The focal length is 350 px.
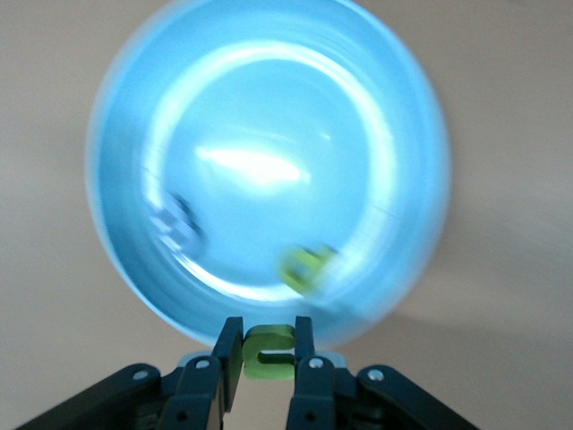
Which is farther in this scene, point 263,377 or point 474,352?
point 474,352

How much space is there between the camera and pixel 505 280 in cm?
18.4

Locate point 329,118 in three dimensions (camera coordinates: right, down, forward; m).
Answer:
(0.022, -0.056, 0.195)

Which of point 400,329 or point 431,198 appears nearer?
point 431,198

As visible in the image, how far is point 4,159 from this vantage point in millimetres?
258

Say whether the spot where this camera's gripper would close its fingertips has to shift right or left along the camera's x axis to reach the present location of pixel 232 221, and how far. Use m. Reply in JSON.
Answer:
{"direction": "left", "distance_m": 0.025}

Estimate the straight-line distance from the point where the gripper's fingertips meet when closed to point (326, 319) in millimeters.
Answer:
42

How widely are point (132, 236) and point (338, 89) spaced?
0.15 metres

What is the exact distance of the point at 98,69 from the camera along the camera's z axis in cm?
23.4

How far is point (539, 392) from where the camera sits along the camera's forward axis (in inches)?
7.27

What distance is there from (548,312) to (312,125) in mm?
161

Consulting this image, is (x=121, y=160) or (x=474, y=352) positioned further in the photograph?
(x=121, y=160)

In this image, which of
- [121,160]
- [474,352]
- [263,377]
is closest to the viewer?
[263,377]

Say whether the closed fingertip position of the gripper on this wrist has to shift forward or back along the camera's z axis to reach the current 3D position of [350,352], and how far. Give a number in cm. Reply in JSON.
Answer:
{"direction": "forward", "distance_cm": 4.3}

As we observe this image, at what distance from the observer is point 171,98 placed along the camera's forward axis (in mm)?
212

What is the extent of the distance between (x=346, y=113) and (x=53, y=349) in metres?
0.27

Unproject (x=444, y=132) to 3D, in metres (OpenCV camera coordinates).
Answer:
(0.083, -0.046, 0.185)

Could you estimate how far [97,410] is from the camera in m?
0.09

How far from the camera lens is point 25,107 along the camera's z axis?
250 millimetres

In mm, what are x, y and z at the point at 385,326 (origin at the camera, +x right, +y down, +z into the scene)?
(56, 63, 201)

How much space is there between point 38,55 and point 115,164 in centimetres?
11.3

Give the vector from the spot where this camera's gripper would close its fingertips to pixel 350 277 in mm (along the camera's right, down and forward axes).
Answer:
(45, -30, 30)

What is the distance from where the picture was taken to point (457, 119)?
0.603ft

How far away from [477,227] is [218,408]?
0.16 metres

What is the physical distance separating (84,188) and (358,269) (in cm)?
19.6

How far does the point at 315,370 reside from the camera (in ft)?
0.38

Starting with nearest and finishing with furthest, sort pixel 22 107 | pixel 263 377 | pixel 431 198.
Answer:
pixel 263 377
pixel 431 198
pixel 22 107
